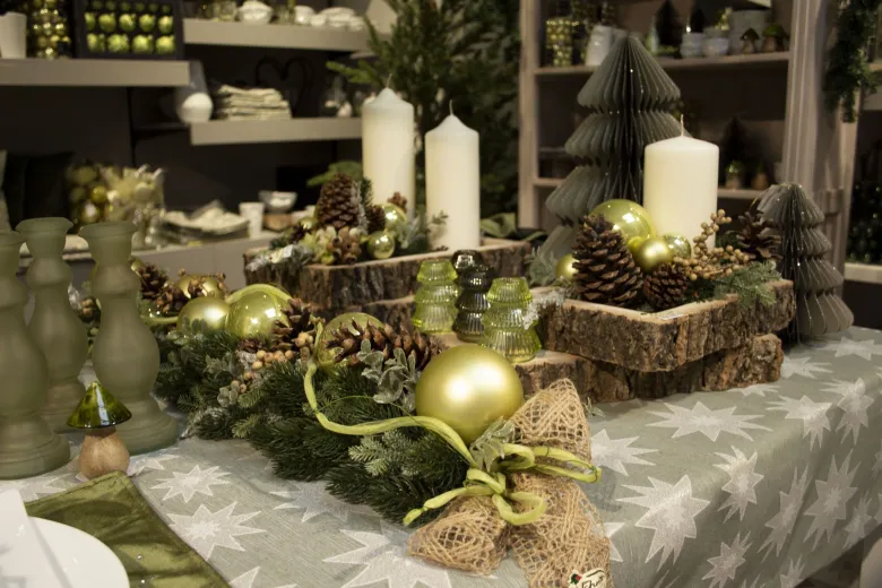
Operator: Not the pixel distance, the real one: how far is the green glass ornament ball at pixel (468,389) from the white candle on bark slab at pixel (454,183)? I need it in m.
Robot: 0.622 m.
Operator: What's nearer the camera in this picture, the green glass ornament ball at pixel (468,389) or the white candle on bark slab at pixel (454,183)?
Robot: The green glass ornament ball.
Operator: Calculate the distance from the spot at (585,330) to the pine cone at pixel (380,343). I need it in m.
Robot: 0.273 m.
Operator: the green satin ribbon at pixel (475,472) or the spot at (585,330) nearer to camera
Robot: The green satin ribbon at pixel (475,472).
Operator: What's the range from the camera to the pine cone at pixel (380,343)? I need it in m.
Robot: 1.160 m.
Operator: Along the viewing direction, how far away is the jute mesh ribbon at pixel (542,536)? I need it in m.
Robot: 1.016 m.
Operator: Estimate the distance from the camera to the spot at (859,443). I need it in m.
Robot: 1.389 m.
Operator: i need the depth for the spot at (312,472)
I need it in m.
Robot: 1.152 m.
